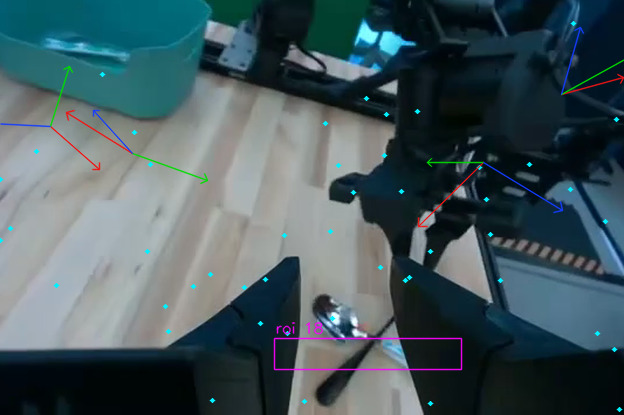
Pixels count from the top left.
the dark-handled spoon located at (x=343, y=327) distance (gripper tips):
296 millimeters
